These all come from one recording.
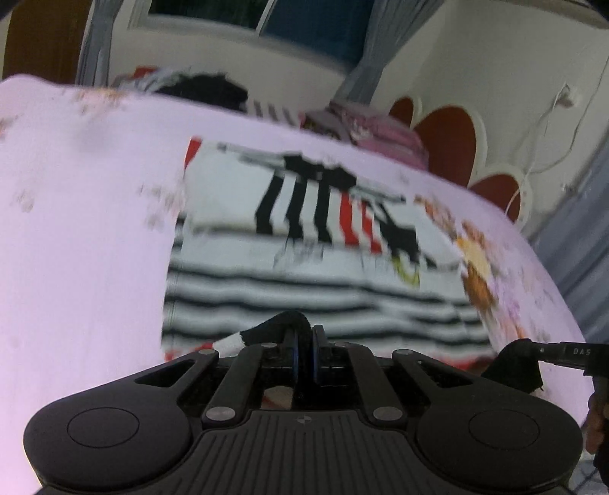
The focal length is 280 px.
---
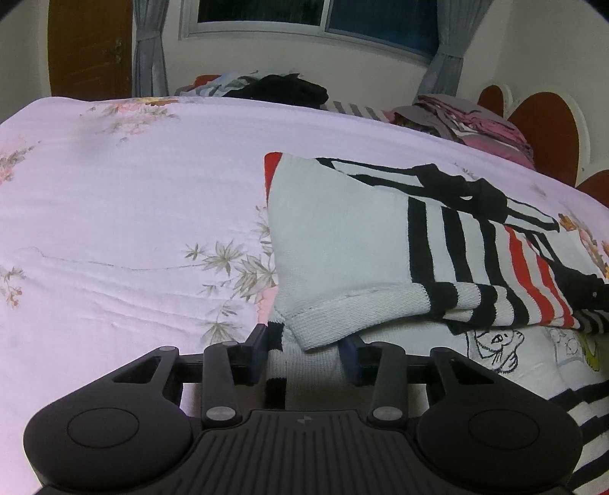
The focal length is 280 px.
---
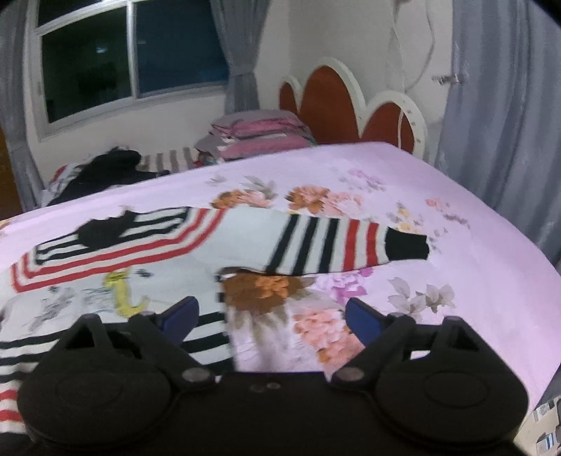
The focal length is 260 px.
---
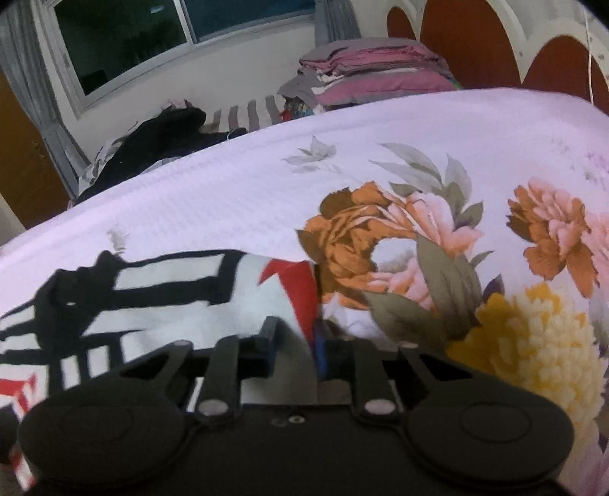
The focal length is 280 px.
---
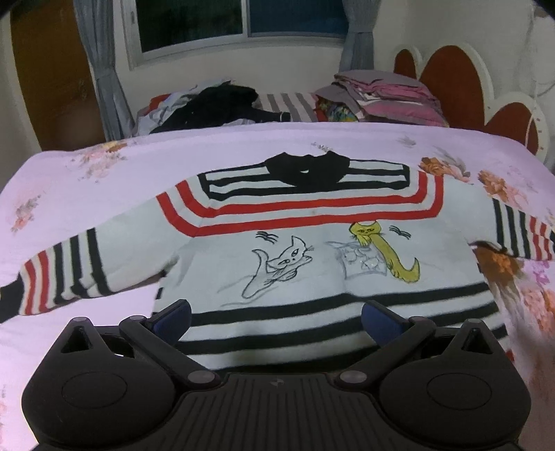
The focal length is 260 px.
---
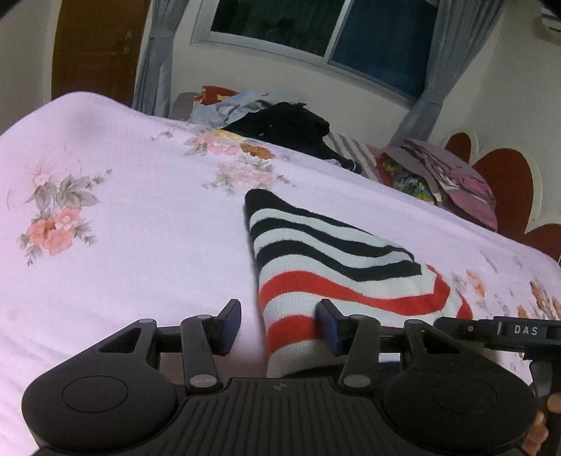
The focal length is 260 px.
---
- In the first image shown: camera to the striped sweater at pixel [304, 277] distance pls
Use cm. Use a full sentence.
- The distance between the lens and the striped sweater at pixel [304, 277] is 30.8 cm.
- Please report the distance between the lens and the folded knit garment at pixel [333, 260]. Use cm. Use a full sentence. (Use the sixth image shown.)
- From the lens, the folded knit garment at pixel [333, 260] is about 21.9 cm away.
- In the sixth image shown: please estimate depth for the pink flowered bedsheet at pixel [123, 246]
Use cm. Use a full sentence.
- Measured from the camera, the pink flowered bedsheet at pixel [123, 246] is 20.5 cm away.
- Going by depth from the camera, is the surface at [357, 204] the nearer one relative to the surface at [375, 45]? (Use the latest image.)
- Yes.
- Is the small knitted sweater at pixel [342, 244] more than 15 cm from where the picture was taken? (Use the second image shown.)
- Yes.
